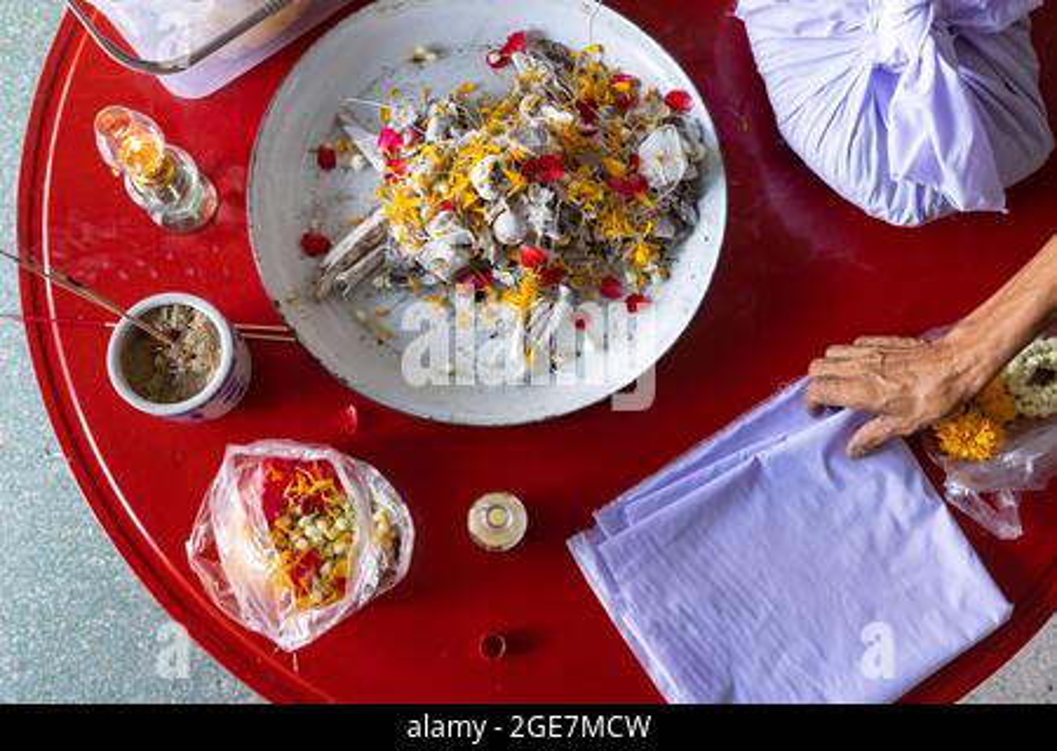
the purple-tinted cloth located at (790,566), width
A rough figure will do.
=> 0.4 metres
The brown powder in jar less wide than 0.2 metres?
=> Yes
Is the plastic bag of flower located at (297,538) more than 0.38 metres wide, edge to edge?
=> No
the small glass bottle located at (156,170) broader than 0.029 metres
=> Yes
Depth of the purple-tinted cloth located at (790,566) from the viewer? A rough figure will do.
=> 1.4 metres
